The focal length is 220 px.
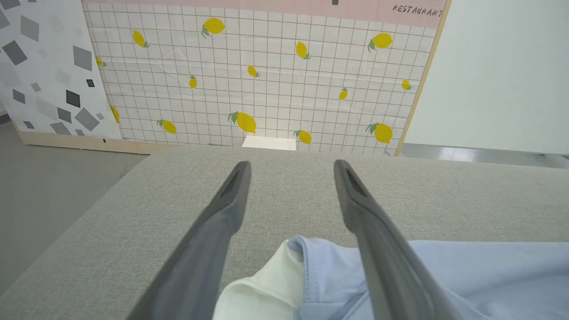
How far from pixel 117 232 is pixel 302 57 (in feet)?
2.469

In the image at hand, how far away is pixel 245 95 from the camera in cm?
87.4

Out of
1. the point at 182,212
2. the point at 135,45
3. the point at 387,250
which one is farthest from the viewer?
the point at 135,45

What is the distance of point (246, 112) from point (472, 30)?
1005mm

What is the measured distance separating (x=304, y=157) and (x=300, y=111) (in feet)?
1.674

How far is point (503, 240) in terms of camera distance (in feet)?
0.833

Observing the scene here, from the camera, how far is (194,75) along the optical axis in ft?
2.751

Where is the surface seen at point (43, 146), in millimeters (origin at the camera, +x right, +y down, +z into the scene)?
(-1237, -26, 1060)

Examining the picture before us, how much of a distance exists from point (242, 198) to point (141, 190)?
0.307m

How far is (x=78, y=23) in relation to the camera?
2.447ft

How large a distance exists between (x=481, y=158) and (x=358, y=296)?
1.426 m

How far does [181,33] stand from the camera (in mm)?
764

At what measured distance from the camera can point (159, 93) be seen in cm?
88.2

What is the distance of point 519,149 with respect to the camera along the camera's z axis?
1138mm

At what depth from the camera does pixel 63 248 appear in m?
0.231

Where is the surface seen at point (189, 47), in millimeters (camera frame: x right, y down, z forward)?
(-346, -382, 789)

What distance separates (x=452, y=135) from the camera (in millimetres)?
1107

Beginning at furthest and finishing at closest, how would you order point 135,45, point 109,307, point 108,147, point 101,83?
point 108,147
point 101,83
point 135,45
point 109,307

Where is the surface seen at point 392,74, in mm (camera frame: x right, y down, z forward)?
(413, -294, 812)

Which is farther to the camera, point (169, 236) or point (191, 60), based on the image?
point (191, 60)

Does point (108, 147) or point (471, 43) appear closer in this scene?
point (471, 43)

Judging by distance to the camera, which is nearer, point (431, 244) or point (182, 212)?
point (431, 244)

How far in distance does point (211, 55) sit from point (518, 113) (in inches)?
58.37
